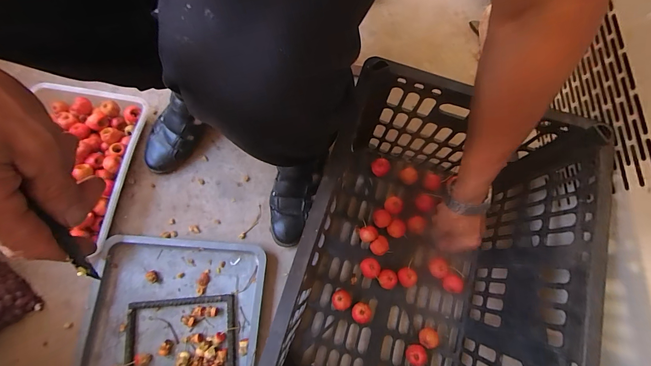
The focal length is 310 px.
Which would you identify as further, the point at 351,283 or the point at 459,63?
the point at 459,63

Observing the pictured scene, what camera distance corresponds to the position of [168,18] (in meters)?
0.17

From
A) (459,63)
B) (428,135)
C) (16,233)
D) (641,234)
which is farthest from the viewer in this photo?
(459,63)

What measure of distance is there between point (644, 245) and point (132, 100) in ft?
2.74

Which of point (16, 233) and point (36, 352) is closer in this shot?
point (16, 233)

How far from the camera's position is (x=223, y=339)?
0.55m

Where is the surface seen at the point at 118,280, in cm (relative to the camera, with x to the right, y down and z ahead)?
(-38.6, 18.3, 57.5)

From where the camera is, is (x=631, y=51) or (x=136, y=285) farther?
(x=136, y=285)

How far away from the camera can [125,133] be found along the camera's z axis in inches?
24.83

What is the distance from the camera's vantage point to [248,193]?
63.0cm

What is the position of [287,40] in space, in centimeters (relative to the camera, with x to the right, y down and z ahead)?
(-2.2, -8.3, 17.9)

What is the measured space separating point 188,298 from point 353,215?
343mm

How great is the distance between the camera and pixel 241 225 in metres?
0.61

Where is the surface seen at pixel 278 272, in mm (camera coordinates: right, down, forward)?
(-90, 168, 582)

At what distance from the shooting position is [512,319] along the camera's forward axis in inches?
16.66

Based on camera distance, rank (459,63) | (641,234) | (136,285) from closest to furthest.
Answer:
(641,234) < (136,285) < (459,63)

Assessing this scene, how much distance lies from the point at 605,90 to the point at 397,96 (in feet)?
0.87

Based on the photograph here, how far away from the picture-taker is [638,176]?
357mm

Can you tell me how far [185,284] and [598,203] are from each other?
2.105 feet

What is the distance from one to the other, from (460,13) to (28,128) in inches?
33.76

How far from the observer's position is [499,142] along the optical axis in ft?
1.00

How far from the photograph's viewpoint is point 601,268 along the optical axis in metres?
0.34

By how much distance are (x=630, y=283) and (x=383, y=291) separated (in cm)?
33.9
